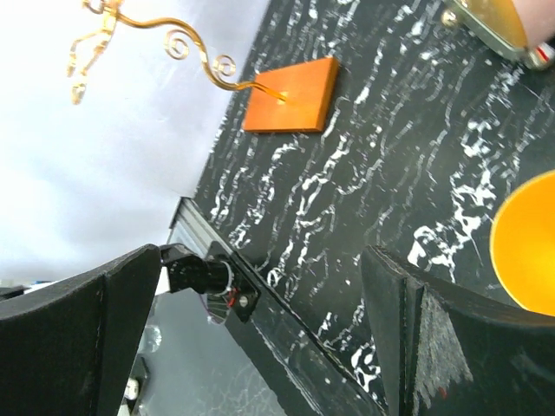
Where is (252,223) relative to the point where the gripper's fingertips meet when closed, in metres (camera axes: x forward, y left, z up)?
(0.507, 0.041, -0.006)

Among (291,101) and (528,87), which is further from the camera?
(291,101)

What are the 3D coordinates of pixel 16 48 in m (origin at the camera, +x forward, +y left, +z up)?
(0.587, 0.454, 0.283)

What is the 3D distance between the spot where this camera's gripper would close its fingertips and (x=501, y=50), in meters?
0.316

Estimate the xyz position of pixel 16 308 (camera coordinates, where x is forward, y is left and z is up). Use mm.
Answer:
(74, 57, -21)

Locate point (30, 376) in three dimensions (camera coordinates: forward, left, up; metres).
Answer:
(0.067, 0.049, -0.033)

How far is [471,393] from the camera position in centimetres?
7.1

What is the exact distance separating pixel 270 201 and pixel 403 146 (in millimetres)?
264

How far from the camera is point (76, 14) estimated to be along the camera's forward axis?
60.9cm

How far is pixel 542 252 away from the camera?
24.7 centimetres

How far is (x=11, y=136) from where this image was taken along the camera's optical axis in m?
0.636

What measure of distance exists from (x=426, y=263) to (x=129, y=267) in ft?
1.180

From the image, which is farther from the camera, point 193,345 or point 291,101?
point 193,345

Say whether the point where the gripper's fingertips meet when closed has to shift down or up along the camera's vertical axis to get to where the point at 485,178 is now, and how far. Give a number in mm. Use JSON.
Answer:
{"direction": "up", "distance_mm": 52}

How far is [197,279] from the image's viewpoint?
1.935 feet

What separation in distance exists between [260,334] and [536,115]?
487 mm

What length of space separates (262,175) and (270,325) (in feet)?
0.903

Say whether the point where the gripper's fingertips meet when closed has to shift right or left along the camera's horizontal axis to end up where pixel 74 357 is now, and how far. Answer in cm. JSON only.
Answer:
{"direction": "left", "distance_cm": 4.1}

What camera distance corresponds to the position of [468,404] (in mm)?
73

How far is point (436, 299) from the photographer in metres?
0.084

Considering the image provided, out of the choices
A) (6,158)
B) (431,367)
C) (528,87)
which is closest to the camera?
(431,367)

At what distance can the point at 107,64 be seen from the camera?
667mm

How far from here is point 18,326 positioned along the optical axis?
64 millimetres

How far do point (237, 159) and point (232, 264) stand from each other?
228 millimetres

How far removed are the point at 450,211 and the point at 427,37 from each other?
0.781ft

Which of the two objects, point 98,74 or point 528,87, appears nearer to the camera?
point 528,87

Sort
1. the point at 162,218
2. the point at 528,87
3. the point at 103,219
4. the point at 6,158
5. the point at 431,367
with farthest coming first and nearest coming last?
the point at 162,218 → the point at 103,219 → the point at 6,158 → the point at 528,87 → the point at 431,367
